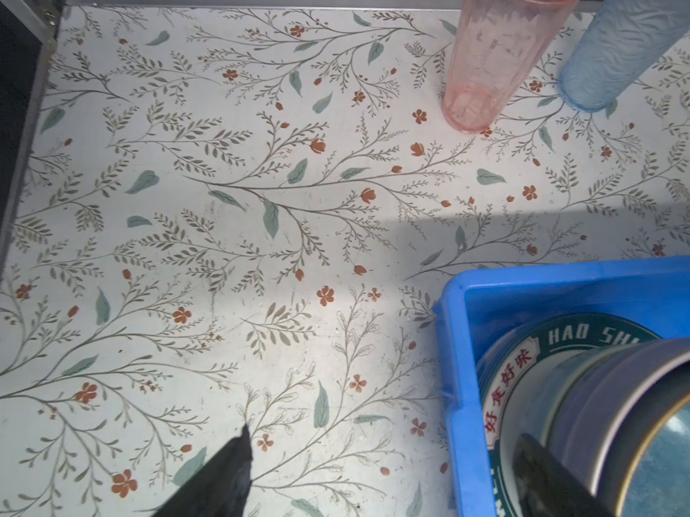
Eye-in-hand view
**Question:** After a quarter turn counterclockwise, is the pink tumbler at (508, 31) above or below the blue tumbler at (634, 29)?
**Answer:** Below

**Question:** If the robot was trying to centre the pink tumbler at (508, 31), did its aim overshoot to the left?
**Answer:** Yes

